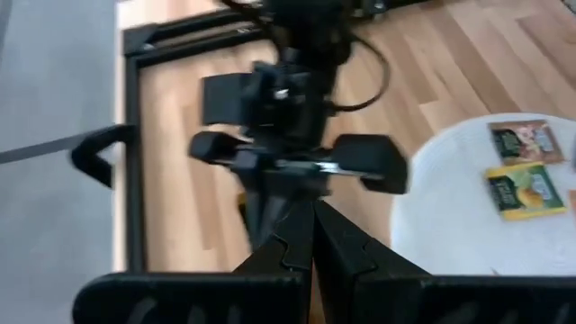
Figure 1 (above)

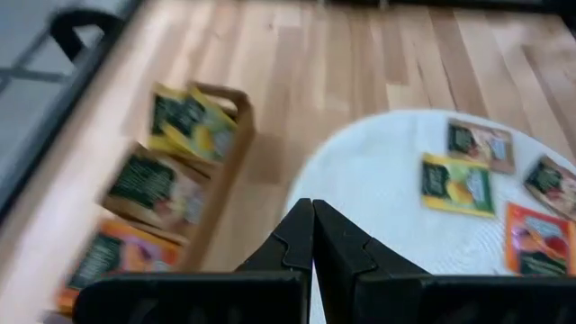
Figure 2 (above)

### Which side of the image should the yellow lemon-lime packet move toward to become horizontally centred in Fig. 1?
left

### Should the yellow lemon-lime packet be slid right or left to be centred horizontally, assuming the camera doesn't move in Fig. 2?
right

